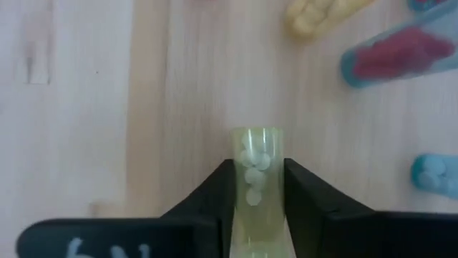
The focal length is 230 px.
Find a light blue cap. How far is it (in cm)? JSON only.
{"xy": [433, 175], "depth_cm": 12.2}
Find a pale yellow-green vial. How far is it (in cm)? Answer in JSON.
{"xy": [258, 182], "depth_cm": 9.7}
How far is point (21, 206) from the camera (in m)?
0.14
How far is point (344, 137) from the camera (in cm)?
12.3
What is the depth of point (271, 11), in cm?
11.3
